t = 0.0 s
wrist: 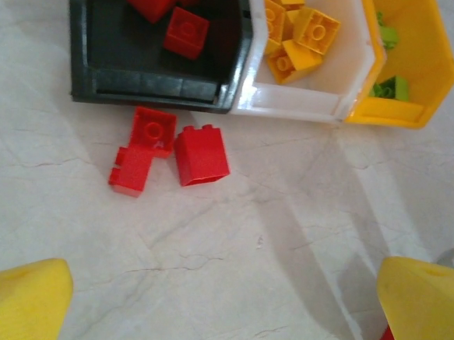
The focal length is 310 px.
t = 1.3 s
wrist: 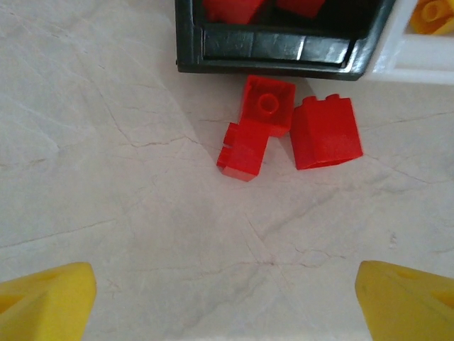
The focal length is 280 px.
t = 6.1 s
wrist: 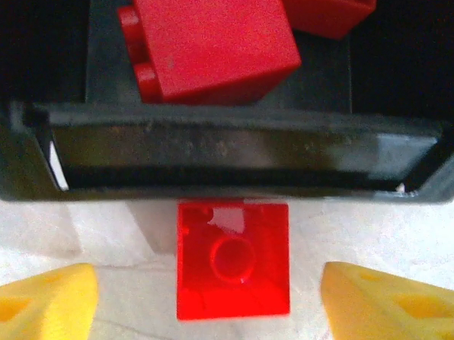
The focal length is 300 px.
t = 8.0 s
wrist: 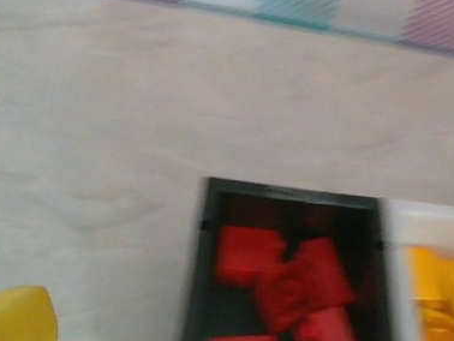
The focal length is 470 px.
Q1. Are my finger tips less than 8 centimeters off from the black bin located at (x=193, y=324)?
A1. no

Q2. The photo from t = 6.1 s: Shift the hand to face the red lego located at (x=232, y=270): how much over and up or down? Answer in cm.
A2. right: 0.7 centimeters, then up: 0.9 centimeters

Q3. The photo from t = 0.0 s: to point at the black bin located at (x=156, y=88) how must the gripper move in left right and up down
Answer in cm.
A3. left: 4.8 centimeters, then up: 2.0 centimeters

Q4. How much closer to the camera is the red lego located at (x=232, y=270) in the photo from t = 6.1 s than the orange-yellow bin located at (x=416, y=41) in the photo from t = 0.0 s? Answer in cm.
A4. 26.3 centimeters

